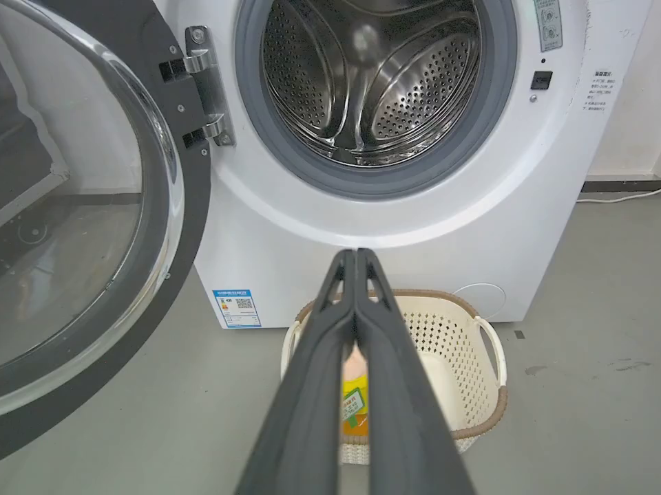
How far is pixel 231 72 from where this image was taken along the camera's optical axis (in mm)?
413

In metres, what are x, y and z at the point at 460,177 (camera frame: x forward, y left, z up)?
(0.472, -0.188, 0.103)

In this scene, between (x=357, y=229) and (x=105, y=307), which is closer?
(x=105, y=307)

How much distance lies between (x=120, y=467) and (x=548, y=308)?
851mm

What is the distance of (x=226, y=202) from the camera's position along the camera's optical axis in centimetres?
50.6

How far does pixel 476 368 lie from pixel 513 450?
5.61 inches

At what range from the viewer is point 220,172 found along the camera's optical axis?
1.585 ft

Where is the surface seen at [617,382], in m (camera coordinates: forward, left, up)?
(0.554, -0.521, -0.249)

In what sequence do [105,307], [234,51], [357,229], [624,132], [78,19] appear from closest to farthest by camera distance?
[78,19]
[105,307]
[234,51]
[357,229]
[624,132]

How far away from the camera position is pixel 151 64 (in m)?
0.33

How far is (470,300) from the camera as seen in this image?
0.61 metres

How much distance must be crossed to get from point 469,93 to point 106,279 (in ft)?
1.58

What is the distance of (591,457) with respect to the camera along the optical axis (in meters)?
0.47

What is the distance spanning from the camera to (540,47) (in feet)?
1.18

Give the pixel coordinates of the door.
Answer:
(45, 227)

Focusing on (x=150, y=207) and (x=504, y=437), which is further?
(x=504, y=437)

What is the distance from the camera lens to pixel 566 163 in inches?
16.70

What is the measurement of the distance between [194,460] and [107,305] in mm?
342
